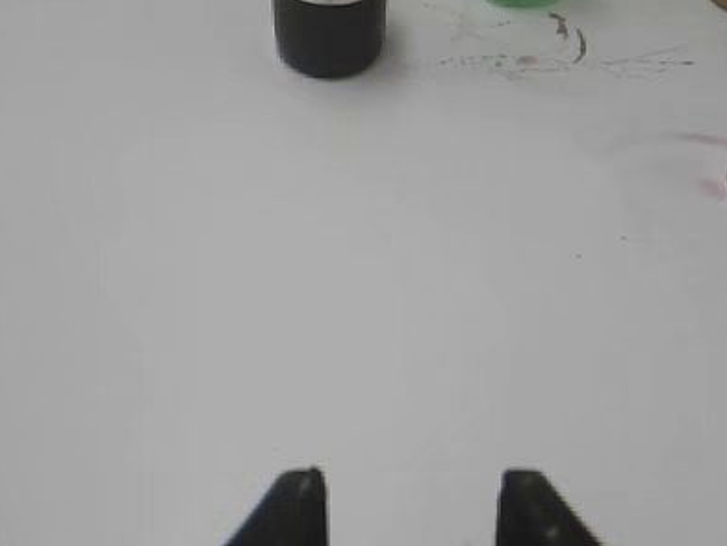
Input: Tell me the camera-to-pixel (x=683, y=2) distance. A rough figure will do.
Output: About 58 centimetres
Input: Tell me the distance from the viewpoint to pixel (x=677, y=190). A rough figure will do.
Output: About 47 centimetres
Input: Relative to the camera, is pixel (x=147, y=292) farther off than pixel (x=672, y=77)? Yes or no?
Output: No
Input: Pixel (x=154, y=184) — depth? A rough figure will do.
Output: About 45 centimetres
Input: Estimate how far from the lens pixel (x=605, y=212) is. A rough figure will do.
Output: About 45 centimetres
